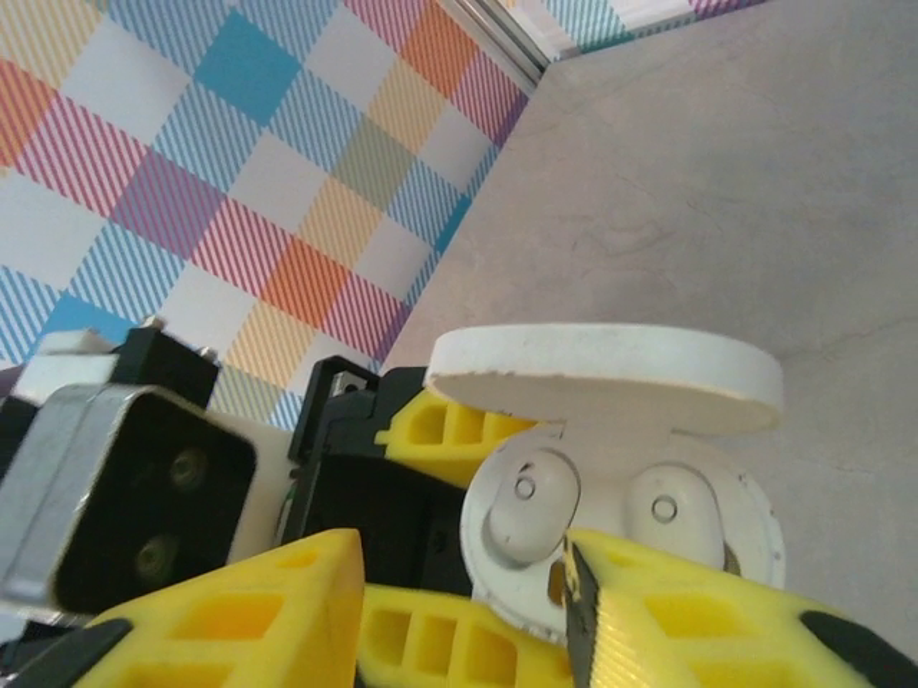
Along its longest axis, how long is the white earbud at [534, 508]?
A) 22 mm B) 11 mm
A) 22 mm
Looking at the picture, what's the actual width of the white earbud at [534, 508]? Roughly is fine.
16 mm
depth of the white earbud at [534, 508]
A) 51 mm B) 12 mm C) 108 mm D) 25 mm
C) 108 mm
